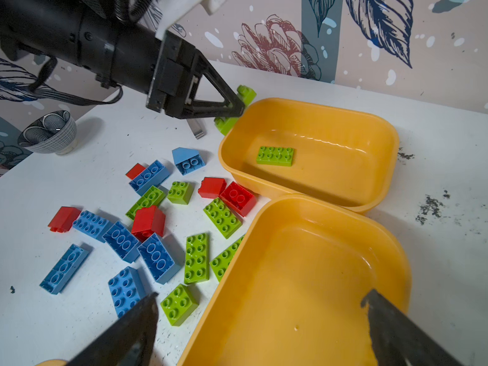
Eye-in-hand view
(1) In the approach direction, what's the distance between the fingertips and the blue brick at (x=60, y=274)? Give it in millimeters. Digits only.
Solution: 174
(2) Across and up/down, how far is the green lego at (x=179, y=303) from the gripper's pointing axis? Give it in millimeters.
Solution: left: 101, down: 153
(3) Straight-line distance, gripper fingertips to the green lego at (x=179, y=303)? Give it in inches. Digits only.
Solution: 8.4
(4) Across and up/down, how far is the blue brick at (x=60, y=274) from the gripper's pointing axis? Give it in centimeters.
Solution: left: 31.2, down: 17.9
